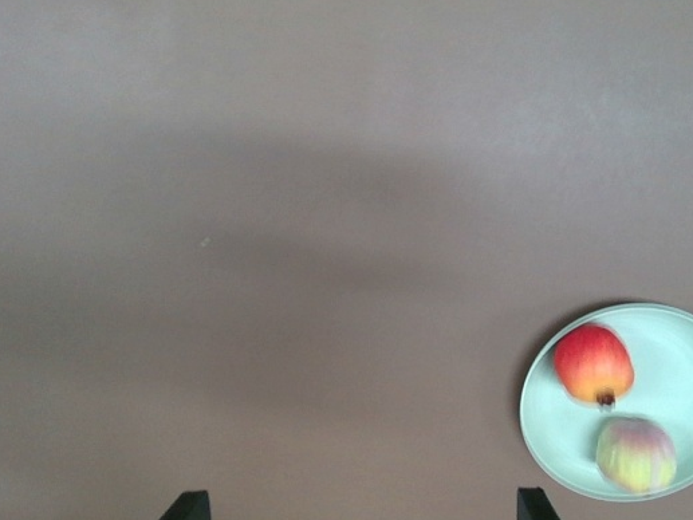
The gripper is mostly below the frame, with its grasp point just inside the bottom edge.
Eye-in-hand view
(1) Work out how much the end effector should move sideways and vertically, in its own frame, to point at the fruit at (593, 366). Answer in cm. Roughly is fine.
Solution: Right by 20 centimeters and down by 3 centimeters
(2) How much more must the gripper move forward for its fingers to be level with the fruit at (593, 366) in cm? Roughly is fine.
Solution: 32 centimeters
